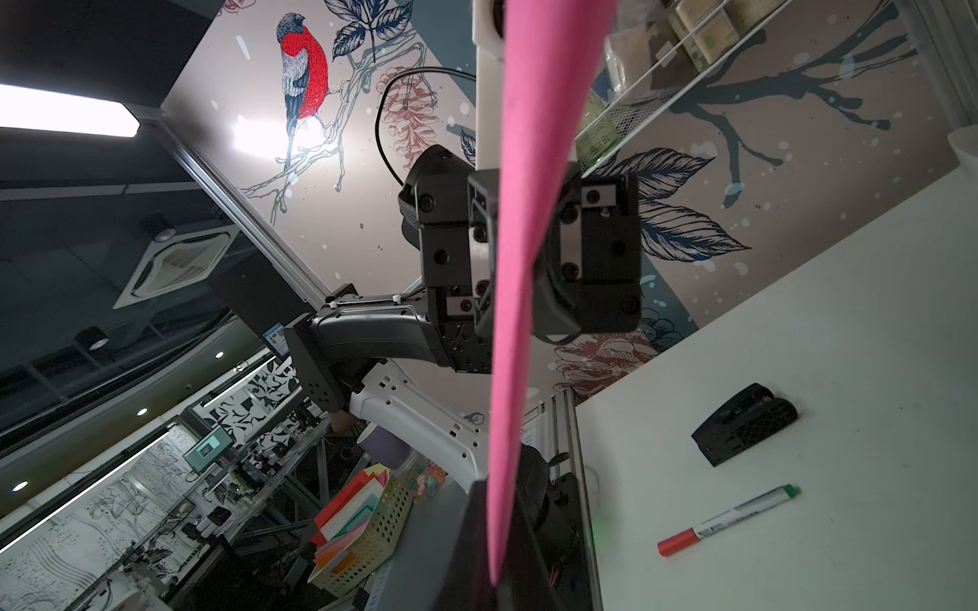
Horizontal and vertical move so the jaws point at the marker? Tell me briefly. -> Roughly 9.4 inches to the right and 9.8 inches down.
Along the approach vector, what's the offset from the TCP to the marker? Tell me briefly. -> Roughly 6.1 inches.
